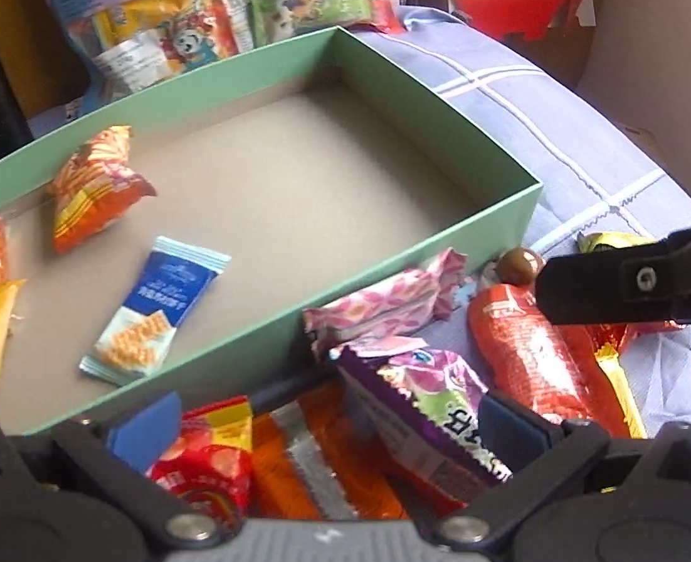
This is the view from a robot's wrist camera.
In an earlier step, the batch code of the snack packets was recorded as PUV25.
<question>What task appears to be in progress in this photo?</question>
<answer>A gripper appears to be sorting packaged snacks into or out of a shallow box.</answer>
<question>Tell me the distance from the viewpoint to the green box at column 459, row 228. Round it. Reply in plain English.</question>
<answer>Depth: 23cm.</answer>
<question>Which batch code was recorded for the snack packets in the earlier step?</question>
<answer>PUV25</answer>
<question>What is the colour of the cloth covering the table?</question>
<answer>Pale lavender-blue with white lines</answer>
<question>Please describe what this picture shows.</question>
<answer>The picture shows a shallow open box holding a few snack packets, with more colourful packets around it on a cloth-covered surface and dark gripper parts in the foreground.</answer>
